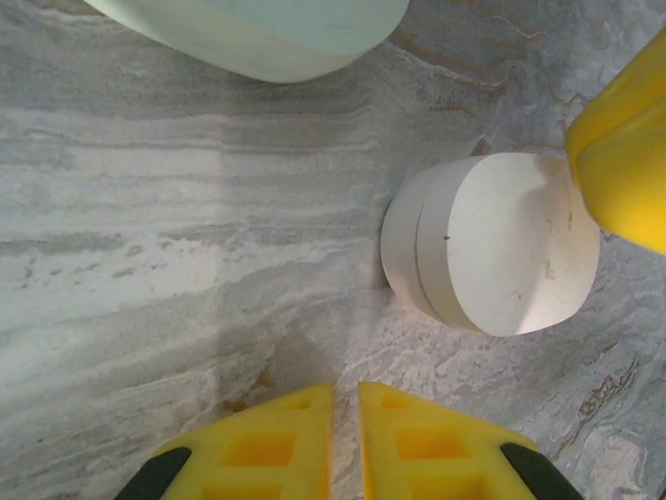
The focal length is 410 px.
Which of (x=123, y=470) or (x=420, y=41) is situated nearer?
(x=123, y=470)

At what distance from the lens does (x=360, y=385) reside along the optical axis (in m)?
0.088

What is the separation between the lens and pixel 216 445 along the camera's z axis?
0.064 m

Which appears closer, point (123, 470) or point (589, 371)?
point (123, 470)

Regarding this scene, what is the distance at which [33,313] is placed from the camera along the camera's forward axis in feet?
0.211

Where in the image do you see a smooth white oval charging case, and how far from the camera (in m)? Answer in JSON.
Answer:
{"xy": [489, 245], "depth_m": 0.081}

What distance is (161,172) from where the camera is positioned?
0.073 meters

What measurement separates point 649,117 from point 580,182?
15 mm

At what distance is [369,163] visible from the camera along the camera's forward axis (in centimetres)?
9.7

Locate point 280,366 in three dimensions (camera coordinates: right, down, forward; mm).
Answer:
(-11, 25, 88)

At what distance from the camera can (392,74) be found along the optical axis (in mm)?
98

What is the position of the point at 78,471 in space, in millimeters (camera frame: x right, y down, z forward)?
(-43, 37, 69)

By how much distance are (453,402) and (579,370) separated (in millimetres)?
72

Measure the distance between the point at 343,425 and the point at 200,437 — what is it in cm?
4.1

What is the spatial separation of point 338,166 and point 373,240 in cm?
2.0

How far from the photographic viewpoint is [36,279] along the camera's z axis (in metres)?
0.064

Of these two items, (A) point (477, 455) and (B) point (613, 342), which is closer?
(A) point (477, 455)

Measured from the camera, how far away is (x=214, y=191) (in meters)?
0.078
